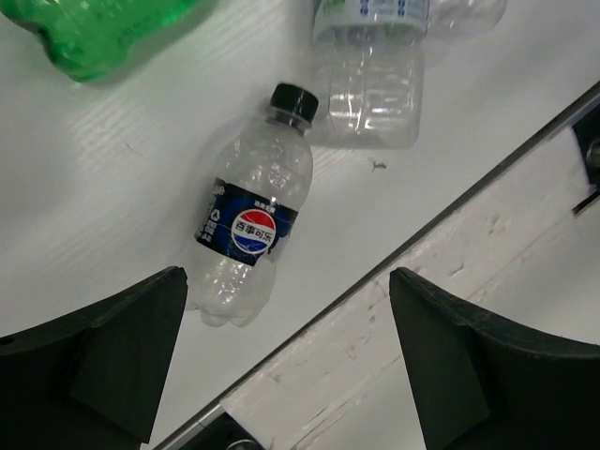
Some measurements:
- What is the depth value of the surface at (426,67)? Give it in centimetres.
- 28.8 cm.
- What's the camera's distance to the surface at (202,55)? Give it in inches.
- 9.2 in.
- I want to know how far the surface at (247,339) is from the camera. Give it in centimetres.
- 29.0 cm.
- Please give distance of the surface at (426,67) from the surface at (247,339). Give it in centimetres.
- 25.8 cm.
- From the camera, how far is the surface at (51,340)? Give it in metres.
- 0.074 m.
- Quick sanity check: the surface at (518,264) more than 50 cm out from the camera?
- No.
